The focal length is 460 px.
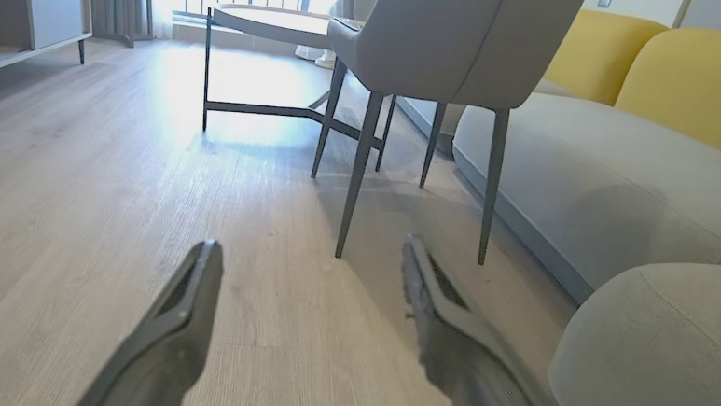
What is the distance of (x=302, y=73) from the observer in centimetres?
308.9

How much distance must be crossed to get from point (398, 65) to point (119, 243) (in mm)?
760

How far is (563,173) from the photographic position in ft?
3.83

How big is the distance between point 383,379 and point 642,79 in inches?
64.05

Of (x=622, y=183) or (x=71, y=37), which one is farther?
(x=71, y=37)

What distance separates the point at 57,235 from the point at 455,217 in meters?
1.11

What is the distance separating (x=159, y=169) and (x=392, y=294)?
0.87 m

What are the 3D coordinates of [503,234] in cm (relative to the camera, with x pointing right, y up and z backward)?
(42.7, -9.4, -141.7)

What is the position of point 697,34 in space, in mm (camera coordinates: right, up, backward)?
(1181, 595, -1644)

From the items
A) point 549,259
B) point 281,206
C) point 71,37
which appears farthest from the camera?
point 71,37

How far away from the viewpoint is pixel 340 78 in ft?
4.66

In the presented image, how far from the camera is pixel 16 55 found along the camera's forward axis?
1.71 m

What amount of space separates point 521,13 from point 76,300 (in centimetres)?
104.0

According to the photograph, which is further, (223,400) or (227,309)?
(227,309)

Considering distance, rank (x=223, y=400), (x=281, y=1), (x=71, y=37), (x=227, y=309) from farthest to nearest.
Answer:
(x=281, y=1), (x=71, y=37), (x=227, y=309), (x=223, y=400)

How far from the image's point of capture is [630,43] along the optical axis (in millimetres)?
1910

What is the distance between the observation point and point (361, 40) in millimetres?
996

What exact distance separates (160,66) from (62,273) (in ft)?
6.86

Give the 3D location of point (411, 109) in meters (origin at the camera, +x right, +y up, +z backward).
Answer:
(0.254, 0.473, -2.317)

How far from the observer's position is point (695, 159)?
1.14 metres

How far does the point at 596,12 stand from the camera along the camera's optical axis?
6.941ft

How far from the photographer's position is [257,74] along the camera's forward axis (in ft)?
9.29

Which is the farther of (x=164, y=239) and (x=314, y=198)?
(x=314, y=198)
